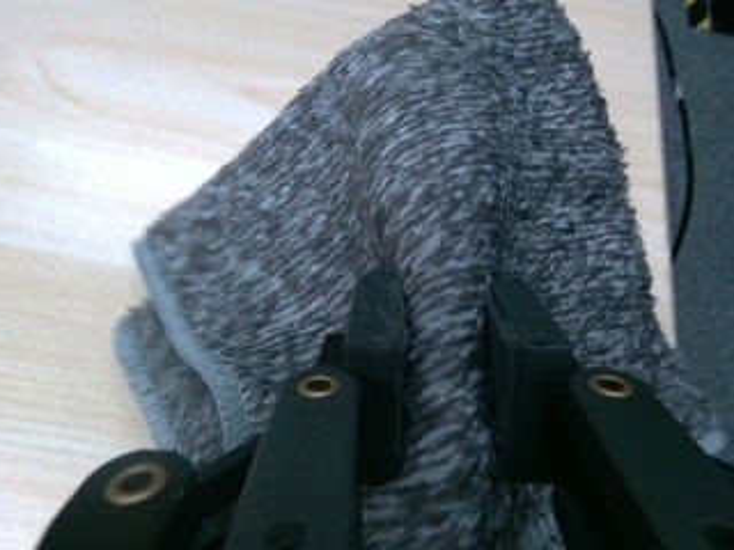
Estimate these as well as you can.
Query: How do point (228, 395) and point (732, 319) compare, which is closer to the camera?
Result: Point (228, 395).
Query: When you look at this photo, can you tell me which of the two, point (51, 310) or point (319, 33), is positioned farther away from the camera that took it?
Result: Point (319, 33).
Query: Is point (599, 294) less than 4.9 centimeters out from the lens?
Result: No.
Query: Which of point (228, 99) and point (19, 234) is at the greater distance from the camera?
Result: Point (228, 99).
Query: How far is point (228, 395) from point (732, 319), in cm?
Result: ~98.5 centimeters.
